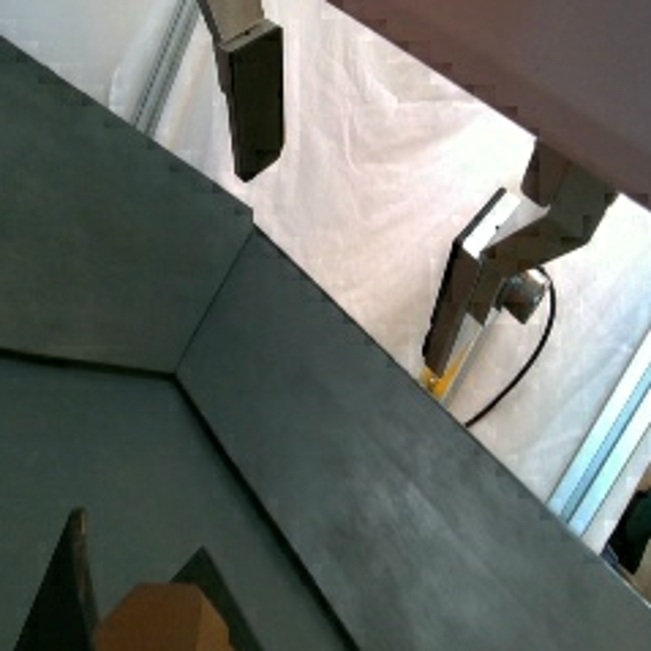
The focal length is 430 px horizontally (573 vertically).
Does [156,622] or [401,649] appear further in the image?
[401,649]

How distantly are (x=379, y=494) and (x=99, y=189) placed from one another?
35.8 centimetres

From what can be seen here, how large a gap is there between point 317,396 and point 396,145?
0.377 metres

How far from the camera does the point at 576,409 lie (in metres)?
0.489

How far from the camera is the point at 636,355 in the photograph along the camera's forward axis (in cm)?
45.2

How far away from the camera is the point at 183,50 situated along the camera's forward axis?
0.899 meters

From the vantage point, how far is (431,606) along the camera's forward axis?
355mm

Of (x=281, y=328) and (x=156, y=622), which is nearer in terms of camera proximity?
(x=156, y=622)

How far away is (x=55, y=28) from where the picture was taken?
793mm

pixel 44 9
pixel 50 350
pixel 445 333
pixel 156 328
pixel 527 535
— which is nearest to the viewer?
pixel 445 333

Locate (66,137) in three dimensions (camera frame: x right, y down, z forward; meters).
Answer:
(-0.246, -0.134, 0.396)

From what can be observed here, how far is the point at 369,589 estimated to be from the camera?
360 mm

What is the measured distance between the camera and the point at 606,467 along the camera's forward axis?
0.435 meters

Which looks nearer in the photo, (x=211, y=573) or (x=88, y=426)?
(x=211, y=573)

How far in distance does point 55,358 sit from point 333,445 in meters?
0.265

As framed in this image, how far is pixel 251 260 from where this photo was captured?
58.4cm

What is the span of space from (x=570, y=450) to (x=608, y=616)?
0.502 ft

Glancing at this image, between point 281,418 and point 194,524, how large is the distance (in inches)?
5.23

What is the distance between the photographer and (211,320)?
0.523 metres

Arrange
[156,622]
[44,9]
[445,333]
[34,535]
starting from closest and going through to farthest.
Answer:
[445,333], [156,622], [34,535], [44,9]

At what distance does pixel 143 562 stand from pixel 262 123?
242mm

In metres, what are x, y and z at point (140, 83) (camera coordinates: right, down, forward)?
(-0.396, -0.389, 0.895)

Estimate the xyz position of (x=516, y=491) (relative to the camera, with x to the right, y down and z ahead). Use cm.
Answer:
(18.5, 12.1, 41.6)
